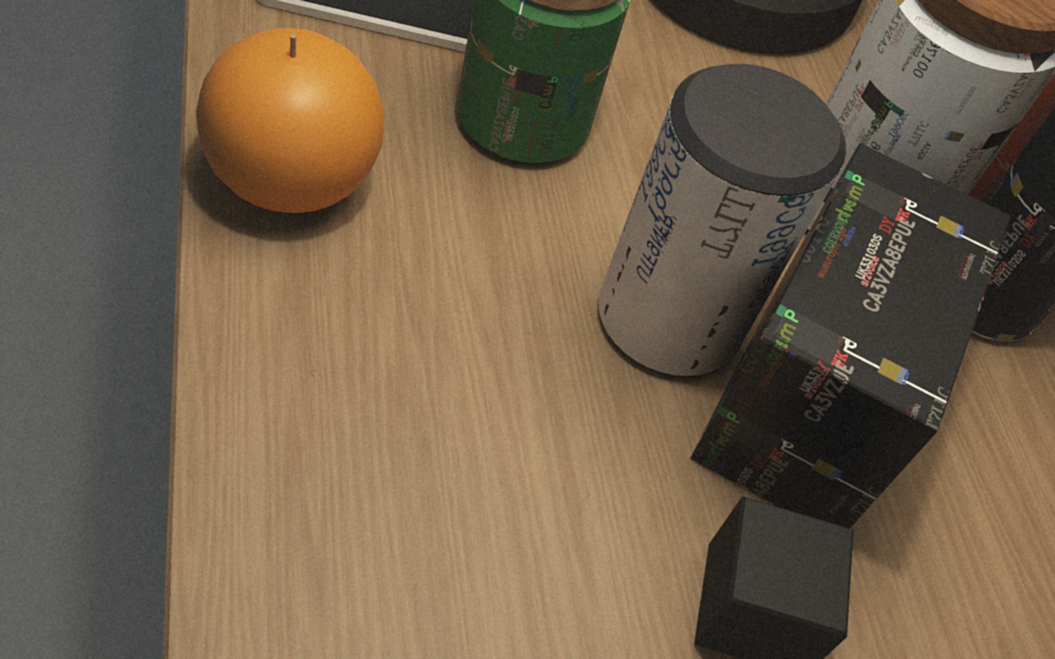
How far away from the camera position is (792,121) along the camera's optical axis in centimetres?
40.8

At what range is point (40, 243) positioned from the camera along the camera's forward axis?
5.034ft

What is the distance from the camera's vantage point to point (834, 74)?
0.628 meters

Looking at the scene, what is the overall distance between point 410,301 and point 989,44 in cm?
25.3

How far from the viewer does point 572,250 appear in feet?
1.696

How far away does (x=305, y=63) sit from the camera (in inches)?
17.86

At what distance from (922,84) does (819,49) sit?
188 mm

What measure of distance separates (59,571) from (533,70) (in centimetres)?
102.1

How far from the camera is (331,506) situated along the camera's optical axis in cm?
42.1

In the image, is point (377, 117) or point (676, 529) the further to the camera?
point (377, 117)

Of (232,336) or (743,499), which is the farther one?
(232,336)

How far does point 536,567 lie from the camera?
1.381 ft

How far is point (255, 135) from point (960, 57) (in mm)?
279

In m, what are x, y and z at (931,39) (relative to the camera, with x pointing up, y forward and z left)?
(0.115, 0.448, -0.160)

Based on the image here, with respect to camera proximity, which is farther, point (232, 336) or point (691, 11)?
point (691, 11)

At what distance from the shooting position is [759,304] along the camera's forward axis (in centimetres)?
45.4

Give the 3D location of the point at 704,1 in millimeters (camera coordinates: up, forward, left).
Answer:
(176, 607, -95)

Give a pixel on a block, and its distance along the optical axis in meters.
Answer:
(776, 585), 0.387 meters

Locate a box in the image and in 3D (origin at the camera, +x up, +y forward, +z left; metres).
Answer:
(857, 343), at (-0.005, 0.400, -0.116)
